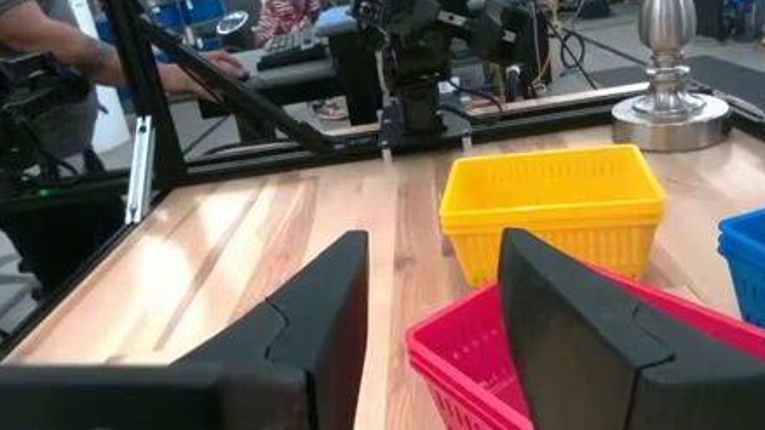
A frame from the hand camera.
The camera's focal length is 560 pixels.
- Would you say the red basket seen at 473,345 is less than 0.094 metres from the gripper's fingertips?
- No.
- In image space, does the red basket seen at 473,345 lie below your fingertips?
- Yes.
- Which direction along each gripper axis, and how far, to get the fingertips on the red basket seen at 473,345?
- 0.042 metres to the right, 0.153 metres down and 0.161 metres forward.
